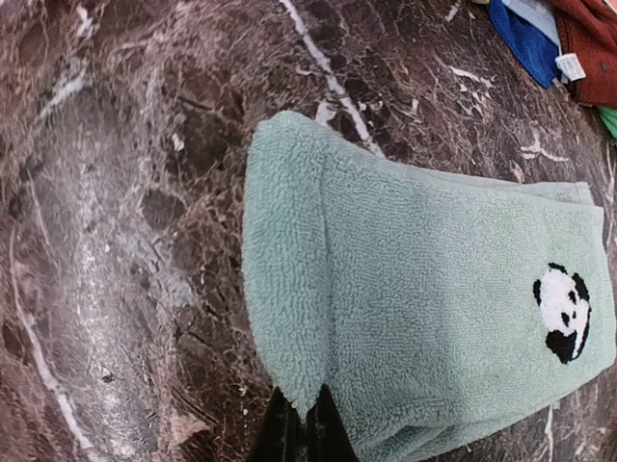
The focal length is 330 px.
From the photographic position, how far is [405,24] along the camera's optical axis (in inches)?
6.98

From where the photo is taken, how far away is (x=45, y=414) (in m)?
0.090

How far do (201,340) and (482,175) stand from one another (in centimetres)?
16.5

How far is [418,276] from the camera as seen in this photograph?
0.408ft

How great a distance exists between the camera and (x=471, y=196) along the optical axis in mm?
142

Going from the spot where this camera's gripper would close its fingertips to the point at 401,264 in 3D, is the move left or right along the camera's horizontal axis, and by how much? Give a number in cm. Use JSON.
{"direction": "right", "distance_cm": 3.9}

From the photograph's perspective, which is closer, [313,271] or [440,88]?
[313,271]

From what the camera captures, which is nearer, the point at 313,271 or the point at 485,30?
the point at 313,271

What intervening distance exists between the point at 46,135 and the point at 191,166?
71mm

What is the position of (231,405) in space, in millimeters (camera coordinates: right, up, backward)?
(-26, -66, -111)

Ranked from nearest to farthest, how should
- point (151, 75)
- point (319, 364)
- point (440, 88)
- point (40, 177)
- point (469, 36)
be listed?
point (319, 364) < point (40, 177) < point (151, 75) < point (440, 88) < point (469, 36)

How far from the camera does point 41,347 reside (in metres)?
0.096

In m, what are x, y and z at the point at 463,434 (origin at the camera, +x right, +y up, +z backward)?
(0.073, -0.091, -0.116)

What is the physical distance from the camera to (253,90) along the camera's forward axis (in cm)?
14.0

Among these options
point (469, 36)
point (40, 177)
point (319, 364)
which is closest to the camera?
point (319, 364)

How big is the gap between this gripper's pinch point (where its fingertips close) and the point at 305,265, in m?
0.042

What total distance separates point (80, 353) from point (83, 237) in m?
0.045

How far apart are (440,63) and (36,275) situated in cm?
24.1

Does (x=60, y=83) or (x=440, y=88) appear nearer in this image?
(x=60, y=83)

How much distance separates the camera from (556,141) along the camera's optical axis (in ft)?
0.651

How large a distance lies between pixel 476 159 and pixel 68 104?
212mm

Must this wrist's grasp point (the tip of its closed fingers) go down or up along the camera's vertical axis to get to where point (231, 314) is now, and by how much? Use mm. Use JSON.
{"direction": "up", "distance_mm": 21}

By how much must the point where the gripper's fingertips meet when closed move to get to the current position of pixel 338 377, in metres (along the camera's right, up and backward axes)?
(0.013, 0.003, -0.010)

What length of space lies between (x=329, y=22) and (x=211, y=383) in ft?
0.619

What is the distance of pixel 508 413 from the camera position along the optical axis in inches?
4.69

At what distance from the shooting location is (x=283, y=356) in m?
0.087

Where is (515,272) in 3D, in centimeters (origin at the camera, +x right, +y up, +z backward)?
(10.6, -2.0, -13.8)
